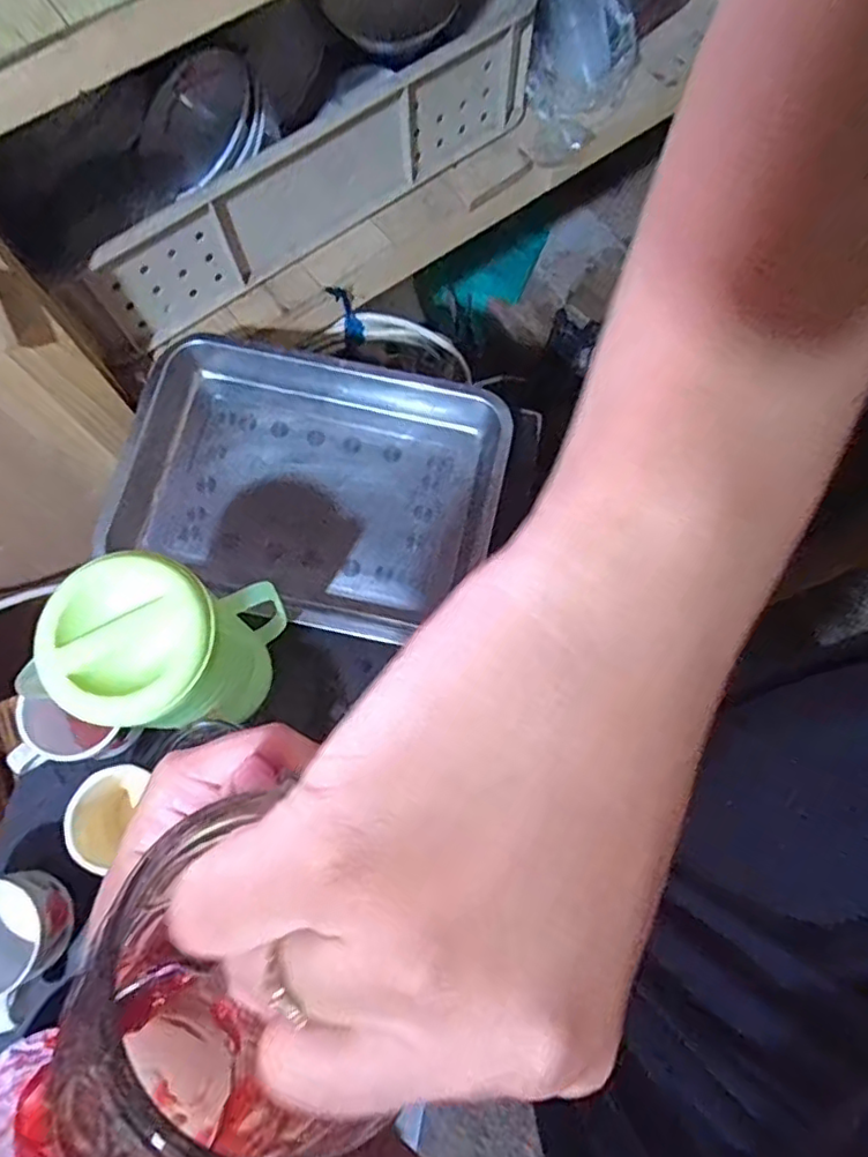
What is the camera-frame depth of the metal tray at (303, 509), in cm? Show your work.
Edges: (125, 451), (494, 528)
Real size parallel to the image plane ≈ 35.6 cm
Apparent size = sqrt((494 - 125)^2 + (528 - 451)^2) = 377 px
Focal length ≈ 680 px
Depth = focal length * real size / apparent size = 680 * 35.6 / 377 = 64.2 cm
